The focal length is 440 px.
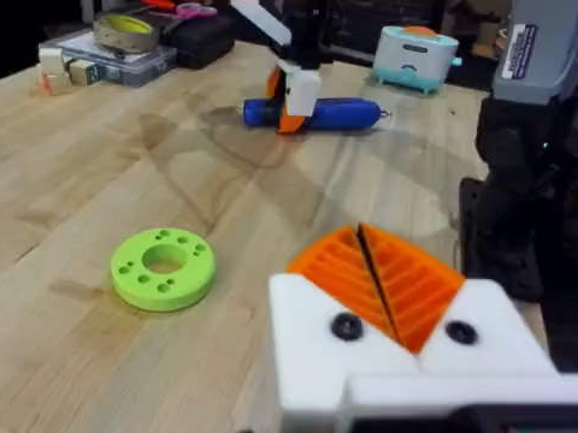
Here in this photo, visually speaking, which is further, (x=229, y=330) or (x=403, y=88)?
(x=403, y=88)

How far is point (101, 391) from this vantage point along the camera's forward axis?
286 millimetres

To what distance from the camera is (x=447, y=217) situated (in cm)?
51.9

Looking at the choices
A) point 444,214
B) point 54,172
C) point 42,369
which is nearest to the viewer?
point 42,369

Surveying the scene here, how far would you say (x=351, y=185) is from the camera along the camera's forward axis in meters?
0.544

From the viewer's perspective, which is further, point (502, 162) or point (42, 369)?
point (502, 162)

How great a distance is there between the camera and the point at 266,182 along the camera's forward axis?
0.522 meters

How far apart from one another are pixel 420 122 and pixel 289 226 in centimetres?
38.0

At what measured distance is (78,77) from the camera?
66.5 cm

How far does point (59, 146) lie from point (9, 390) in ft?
1.096

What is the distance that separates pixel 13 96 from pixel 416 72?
668mm

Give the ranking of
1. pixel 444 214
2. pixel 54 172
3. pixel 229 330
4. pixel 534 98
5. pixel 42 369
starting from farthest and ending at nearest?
pixel 444 214, pixel 54 172, pixel 534 98, pixel 229 330, pixel 42 369

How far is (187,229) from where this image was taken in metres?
0.434

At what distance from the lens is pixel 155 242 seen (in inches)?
15.02

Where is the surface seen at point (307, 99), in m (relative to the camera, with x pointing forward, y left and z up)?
(0.582, -0.024, 0.154)

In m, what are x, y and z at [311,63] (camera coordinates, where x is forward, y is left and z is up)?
(0.567, -0.028, 0.196)

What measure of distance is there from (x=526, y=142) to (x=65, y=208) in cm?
44.0

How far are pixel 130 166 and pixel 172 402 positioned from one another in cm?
30.8

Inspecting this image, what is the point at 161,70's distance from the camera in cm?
74.2

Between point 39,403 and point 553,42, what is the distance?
47.0 cm

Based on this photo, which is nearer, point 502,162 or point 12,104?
point 502,162

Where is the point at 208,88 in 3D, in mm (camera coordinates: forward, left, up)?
(729, 134, 215)

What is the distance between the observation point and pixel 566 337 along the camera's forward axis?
1.430 meters
